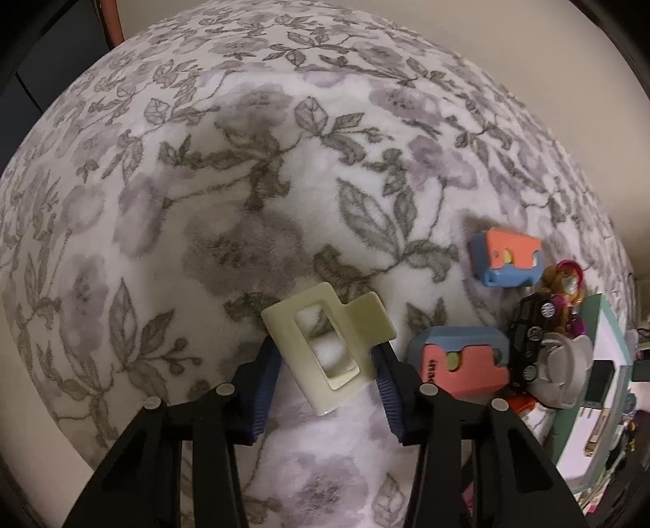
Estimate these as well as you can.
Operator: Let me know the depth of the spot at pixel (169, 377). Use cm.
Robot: Approximately 11.1 centimeters.
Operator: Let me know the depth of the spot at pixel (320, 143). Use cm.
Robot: Approximately 15.4 centimeters.
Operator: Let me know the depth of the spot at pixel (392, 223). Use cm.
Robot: Approximately 14.7 centimeters.
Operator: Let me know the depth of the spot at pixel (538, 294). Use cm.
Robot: Approximately 12.4 centimeters.
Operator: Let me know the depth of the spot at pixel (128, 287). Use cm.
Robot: Approximately 11.8 centimeters.
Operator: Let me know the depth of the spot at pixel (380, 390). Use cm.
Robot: Approximately 9.8 centimeters.
